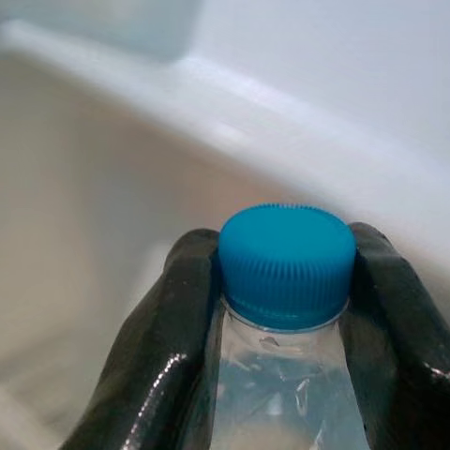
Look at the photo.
What's the minimum gripper opening that fits around the blue ribbed cap? Answer in a sentence. -> The width across the blue ribbed cap works out to 1.0 in.
